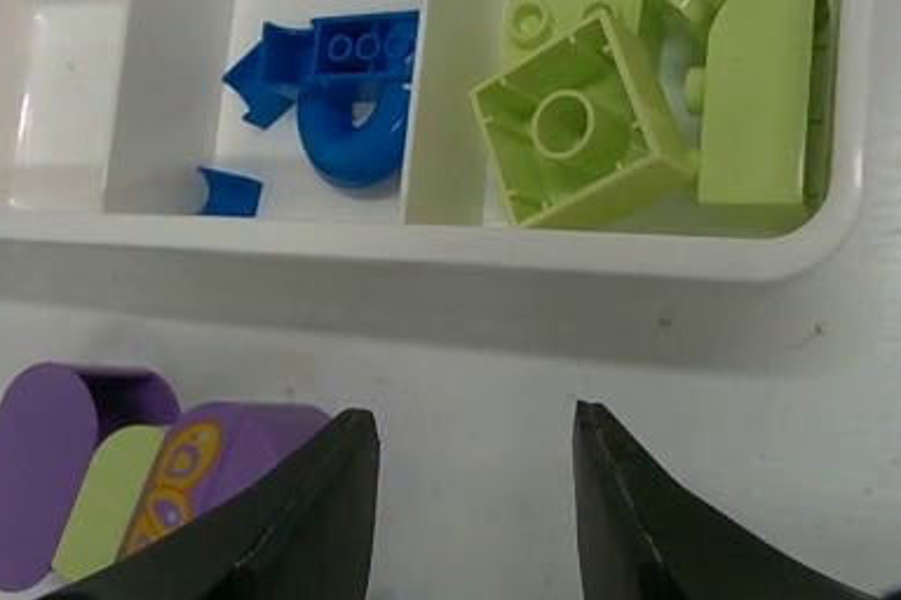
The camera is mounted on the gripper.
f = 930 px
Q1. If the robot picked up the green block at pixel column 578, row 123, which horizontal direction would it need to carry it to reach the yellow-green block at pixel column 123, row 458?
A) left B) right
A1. A)

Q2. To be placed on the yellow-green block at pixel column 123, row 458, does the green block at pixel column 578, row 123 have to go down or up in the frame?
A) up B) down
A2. B)

